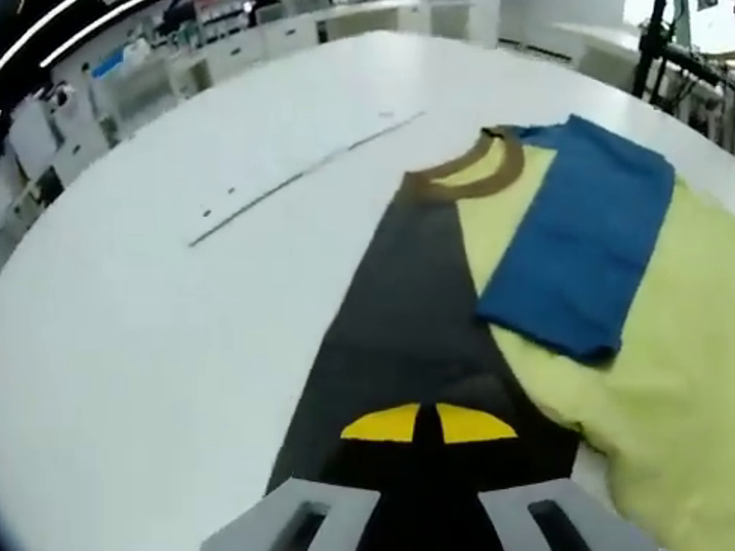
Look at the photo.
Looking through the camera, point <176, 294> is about 218 millimetres away.
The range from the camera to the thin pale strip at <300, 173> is 289 millimetres.
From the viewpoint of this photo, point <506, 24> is 3360 millimetres away.
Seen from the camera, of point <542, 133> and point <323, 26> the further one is point <323, 26>.
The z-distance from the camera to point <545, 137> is 278 millimetres.
